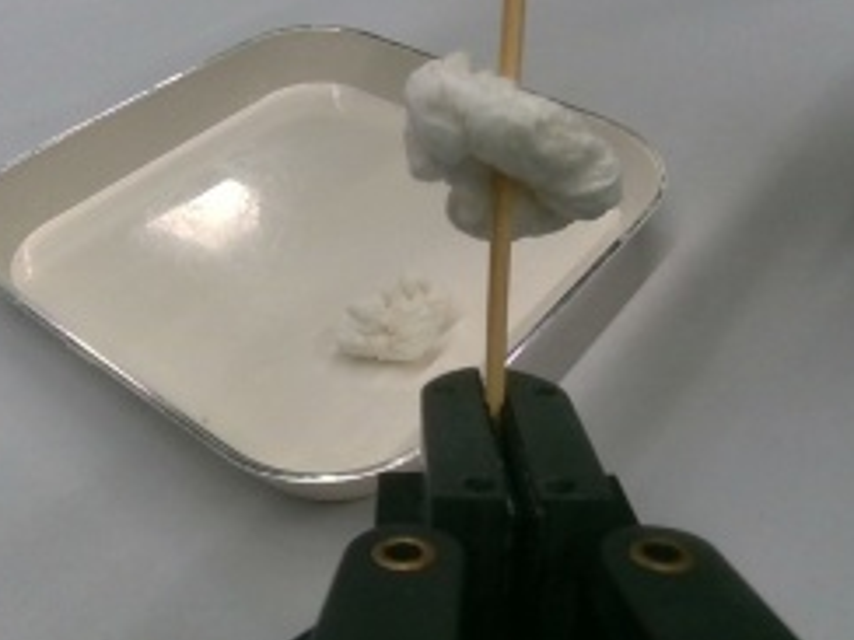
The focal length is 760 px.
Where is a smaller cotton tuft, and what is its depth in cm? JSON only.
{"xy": [397, 320], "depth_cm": 18.6}
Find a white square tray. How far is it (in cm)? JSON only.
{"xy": [89, 134], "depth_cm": 22.1}
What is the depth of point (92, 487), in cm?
16.4
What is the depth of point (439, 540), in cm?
7.2
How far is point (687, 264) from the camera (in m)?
0.209
